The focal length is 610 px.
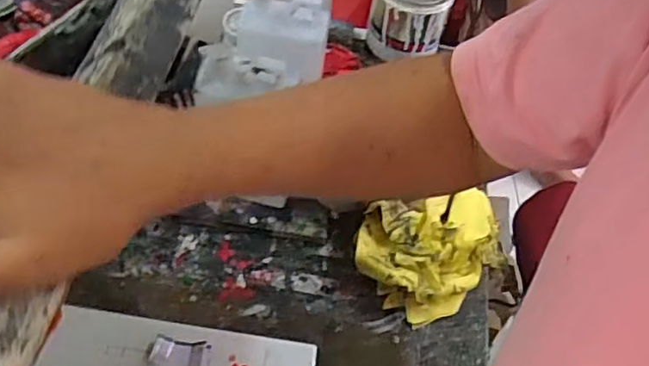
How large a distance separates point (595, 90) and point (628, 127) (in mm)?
34

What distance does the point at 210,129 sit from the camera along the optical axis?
0.310m

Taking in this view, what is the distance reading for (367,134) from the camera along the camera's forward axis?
1.200 ft

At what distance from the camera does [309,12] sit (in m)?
0.652

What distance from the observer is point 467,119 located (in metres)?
0.390

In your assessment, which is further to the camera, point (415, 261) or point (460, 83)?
point (415, 261)

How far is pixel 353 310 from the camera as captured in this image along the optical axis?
2.292 feet

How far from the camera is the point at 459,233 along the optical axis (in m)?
0.691

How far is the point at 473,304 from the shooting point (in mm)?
718

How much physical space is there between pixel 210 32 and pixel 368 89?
48.7cm

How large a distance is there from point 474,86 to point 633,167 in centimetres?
12.5

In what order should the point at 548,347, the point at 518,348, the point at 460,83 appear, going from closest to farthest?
the point at 548,347 → the point at 518,348 → the point at 460,83

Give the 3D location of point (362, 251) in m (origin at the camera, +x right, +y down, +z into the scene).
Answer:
(0.044, 0.079, 0.701)

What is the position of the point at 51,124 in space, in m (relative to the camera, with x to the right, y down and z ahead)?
(-0.121, -0.026, 0.277)

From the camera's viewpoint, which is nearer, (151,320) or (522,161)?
(522,161)

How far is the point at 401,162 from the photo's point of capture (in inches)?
15.07

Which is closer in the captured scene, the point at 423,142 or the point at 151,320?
the point at 423,142

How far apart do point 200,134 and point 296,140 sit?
0.193 ft

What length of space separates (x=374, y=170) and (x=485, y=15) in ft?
5.144

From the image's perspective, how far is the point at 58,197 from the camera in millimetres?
267

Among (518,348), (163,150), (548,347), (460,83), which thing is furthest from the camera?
(460,83)

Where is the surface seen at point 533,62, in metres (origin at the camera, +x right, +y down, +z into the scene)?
(0.123, -0.071, 0.352)

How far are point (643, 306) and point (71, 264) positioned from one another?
256 millimetres
